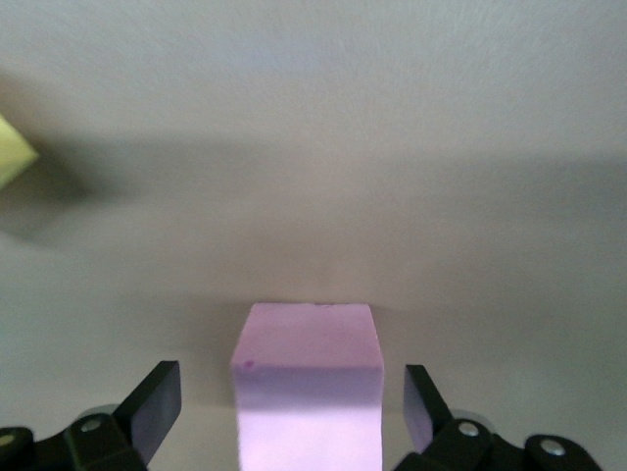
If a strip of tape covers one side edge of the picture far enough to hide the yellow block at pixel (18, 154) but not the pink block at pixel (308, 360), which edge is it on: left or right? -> left
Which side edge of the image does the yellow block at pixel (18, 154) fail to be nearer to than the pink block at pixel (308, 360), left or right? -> right
